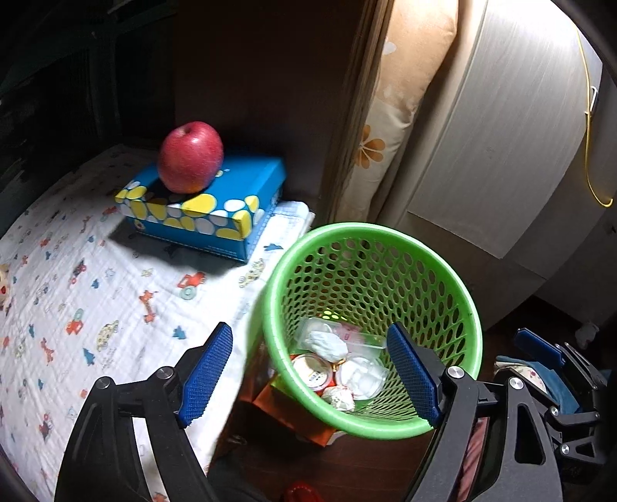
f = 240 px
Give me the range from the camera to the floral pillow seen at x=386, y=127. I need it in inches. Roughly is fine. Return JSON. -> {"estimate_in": 20}
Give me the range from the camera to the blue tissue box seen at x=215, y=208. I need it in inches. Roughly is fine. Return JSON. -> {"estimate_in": 10}
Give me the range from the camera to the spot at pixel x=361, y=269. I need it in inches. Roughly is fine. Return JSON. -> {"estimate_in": 15}
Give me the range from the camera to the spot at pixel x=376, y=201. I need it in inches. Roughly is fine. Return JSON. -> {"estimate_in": 34}
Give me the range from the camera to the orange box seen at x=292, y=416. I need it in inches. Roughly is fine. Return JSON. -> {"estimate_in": 17}
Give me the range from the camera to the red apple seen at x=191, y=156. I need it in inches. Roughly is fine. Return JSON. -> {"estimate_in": 9}
